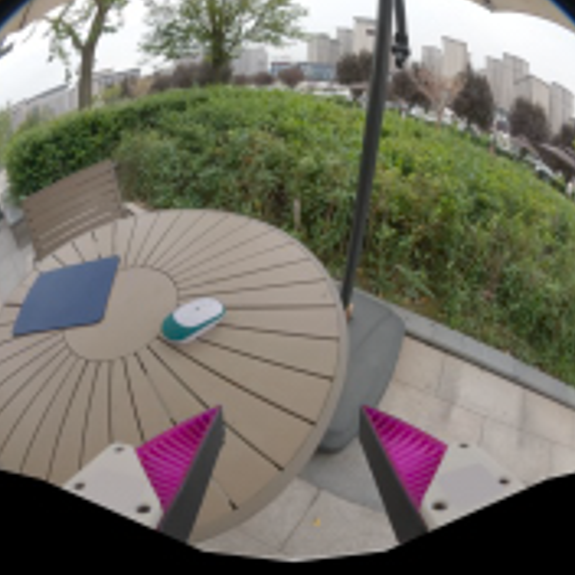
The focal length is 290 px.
Question: If you measured straight from the point at 151,328 to the point at 494,442 with a ruler, what would you get? Answer in centimetres. Digits only.
Answer: 147.8

Question: Give the pixel coordinates of the round slatted counter.
Answer: 256,380

Question: Distance of the point at 491,347 relative to the point at 406,302? Answer in centimetres. Digits only.
Answer: 62.0

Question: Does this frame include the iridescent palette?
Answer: No

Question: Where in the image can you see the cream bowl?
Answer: Cream bowl not visible

